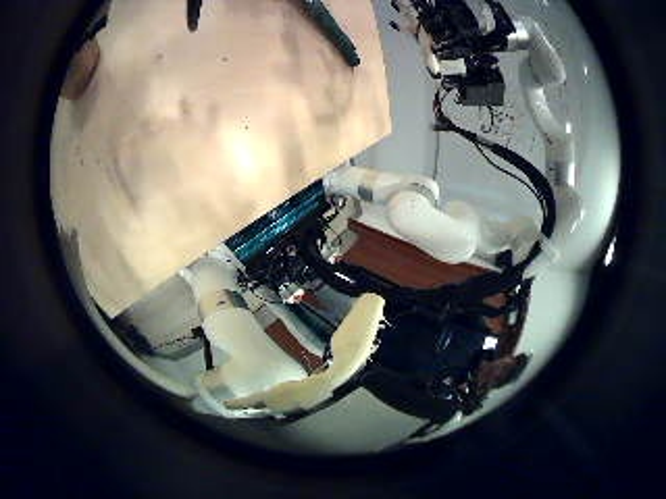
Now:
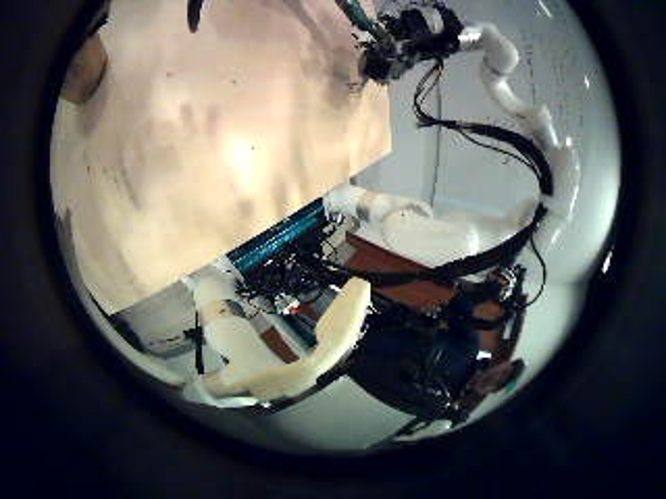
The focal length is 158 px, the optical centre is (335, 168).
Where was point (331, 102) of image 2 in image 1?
[329, 86]
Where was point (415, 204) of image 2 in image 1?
[419, 184]
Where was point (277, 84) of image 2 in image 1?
[270, 66]
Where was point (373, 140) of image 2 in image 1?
[373, 120]
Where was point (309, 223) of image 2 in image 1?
[309, 207]
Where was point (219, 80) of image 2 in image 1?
[210, 66]
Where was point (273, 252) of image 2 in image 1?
[274, 239]
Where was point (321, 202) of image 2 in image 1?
[321, 184]
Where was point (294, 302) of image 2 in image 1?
[299, 290]
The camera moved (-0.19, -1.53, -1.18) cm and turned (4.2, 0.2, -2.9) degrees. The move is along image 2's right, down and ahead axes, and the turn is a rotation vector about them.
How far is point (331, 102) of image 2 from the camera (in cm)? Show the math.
Same point in image 1: (329, 86)
Lens distortion: too large to triangulate
Estimated depth ~ 42.3 cm
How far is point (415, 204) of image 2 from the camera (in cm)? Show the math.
Same point in image 1: (419, 184)
Lens distortion: small
Without the rotation = (419, 184) rotated by (-4.2, -0.2, 2.9) degrees = (418, 200)
Shift in y = 200 - 204 = -4 px, too small to triangulate
Estimated depth ~ 36.3 cm
